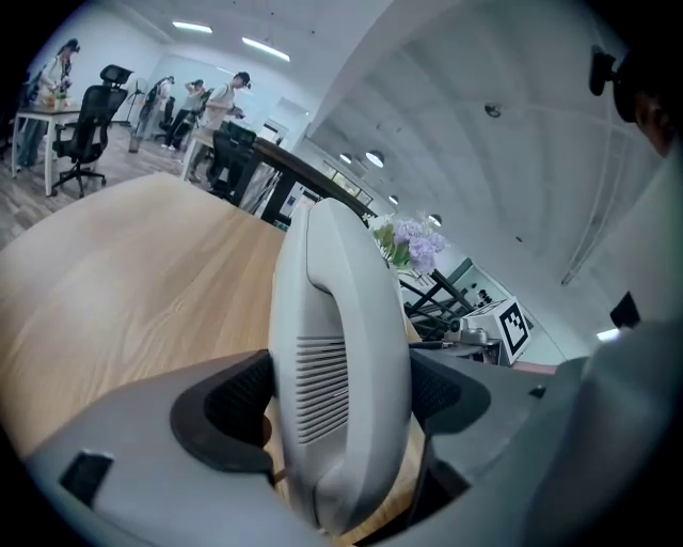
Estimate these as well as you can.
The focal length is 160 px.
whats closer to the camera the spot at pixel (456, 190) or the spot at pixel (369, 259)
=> The spot at pixel (369, 259) is closest.
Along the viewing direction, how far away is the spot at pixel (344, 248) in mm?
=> Its depth is about 91 mm.
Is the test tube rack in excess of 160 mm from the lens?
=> I'd need a view that shows the test tube rack, and this one doesn't.
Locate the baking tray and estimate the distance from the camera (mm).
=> This photo doesn't show any baking tray.
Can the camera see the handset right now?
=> yes
